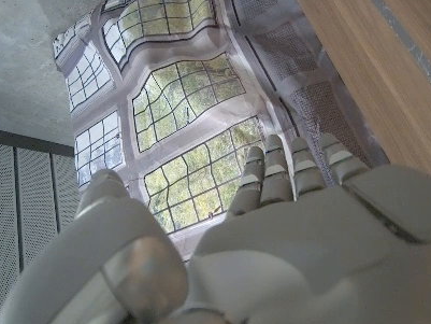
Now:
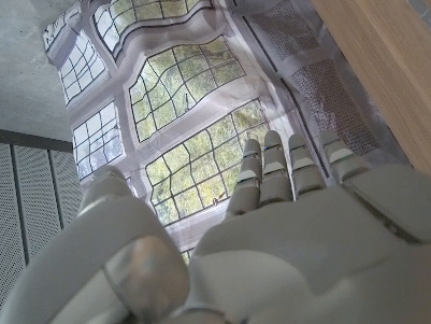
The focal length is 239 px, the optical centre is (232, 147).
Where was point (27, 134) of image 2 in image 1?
[31, 137]
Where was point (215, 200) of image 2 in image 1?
[210, 214]
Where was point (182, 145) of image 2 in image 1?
[180, 158]
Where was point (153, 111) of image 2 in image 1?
[154, 122]
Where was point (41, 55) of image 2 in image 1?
[50, 62]
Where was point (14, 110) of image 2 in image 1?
[20, 113]
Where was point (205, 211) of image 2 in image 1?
[201, 224]
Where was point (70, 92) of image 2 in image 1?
[75, 99]
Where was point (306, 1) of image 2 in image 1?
[307, 25]
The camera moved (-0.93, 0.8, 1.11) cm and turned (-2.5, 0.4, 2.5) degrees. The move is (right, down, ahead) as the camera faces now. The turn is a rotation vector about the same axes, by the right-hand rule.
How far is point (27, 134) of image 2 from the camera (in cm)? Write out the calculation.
Match in image 1: (31, 137)
Lens distortion: small
With the camera's turn undone = (31, 137) rotated by (2.5, -0.4, -2.5) degrees = (27, 135)
Parallax in y = 135 - 134 = 1 px, too small to triangulate
Estimated depth ≈ 141.2 cm
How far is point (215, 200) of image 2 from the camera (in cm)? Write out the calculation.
Match in image 1: (210, 214)
Lens distortion: small, but non-square pixels can throw off triangulation
Estimated depth ≈ 53.2 cm
